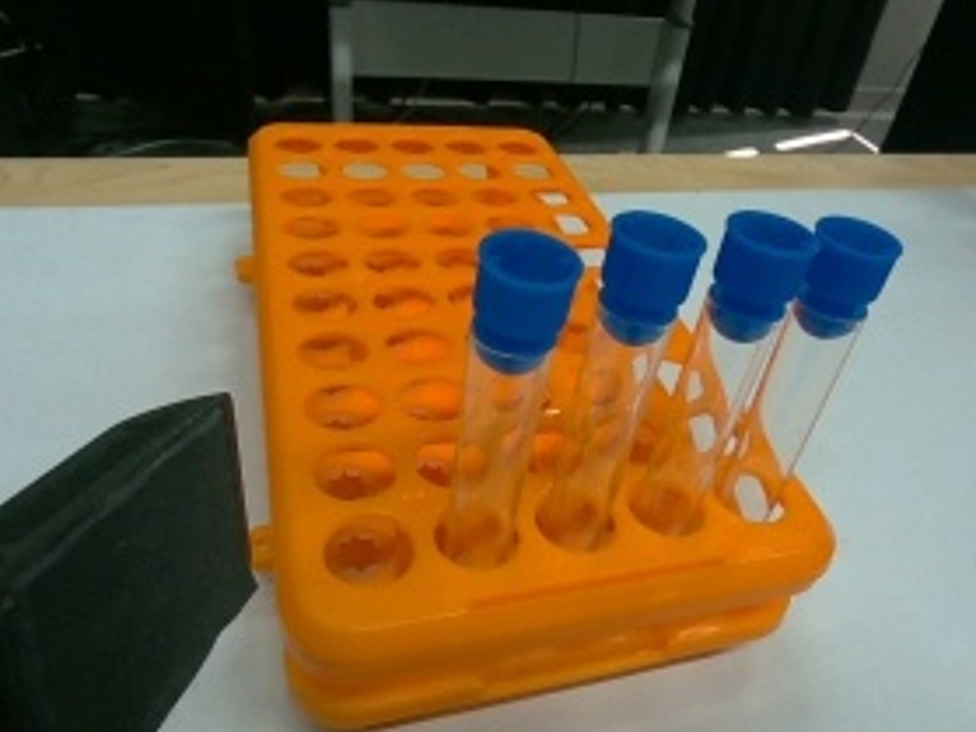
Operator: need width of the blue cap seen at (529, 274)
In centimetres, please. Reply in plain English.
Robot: Width-wise, the blue cap seen at (529, 274) comes in at 1.4 centimeters.
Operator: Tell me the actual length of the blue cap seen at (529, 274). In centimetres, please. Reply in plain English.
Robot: In real life, the blue cap seen at (529, 274) is about 2.3 centimeters long.
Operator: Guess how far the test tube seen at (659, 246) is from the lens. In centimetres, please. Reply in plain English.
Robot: From where the picture was taken, the test tube seen at (659, 246) is about 12.4 centimeters away.
